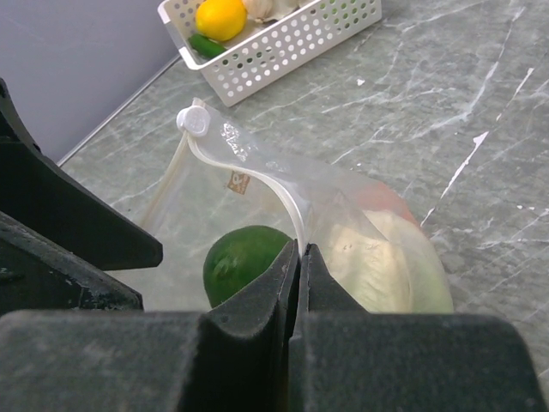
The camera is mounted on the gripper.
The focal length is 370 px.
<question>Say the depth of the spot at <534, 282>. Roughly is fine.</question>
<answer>Approx. 12 inches.</answer>
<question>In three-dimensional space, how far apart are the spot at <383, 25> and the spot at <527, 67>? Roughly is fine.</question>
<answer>Approx. 8 inches.</answer>
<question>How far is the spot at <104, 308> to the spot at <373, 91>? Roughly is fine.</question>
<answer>Approx. 17 inches.</answer>
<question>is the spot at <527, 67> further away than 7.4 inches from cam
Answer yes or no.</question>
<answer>Yes.</answer>
